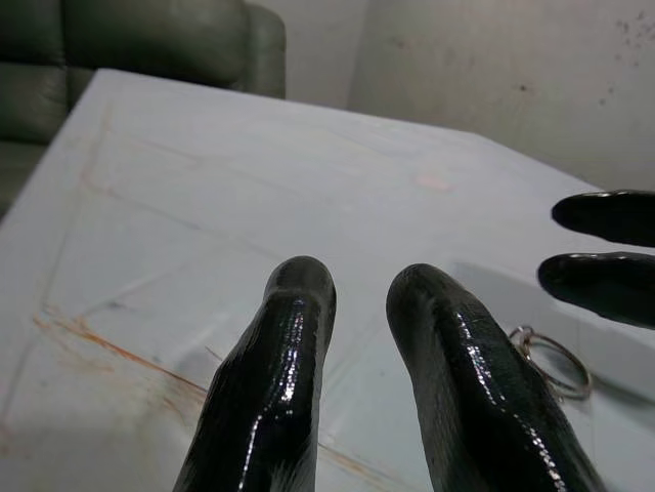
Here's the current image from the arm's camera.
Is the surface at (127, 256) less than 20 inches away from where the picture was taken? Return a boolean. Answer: true
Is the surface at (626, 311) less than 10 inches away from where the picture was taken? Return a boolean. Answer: true
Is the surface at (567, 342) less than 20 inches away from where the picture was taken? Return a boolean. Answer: true
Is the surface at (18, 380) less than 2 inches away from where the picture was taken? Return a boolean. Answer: false
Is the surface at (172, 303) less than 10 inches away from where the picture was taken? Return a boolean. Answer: true
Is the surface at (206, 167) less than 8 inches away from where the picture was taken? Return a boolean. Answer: false
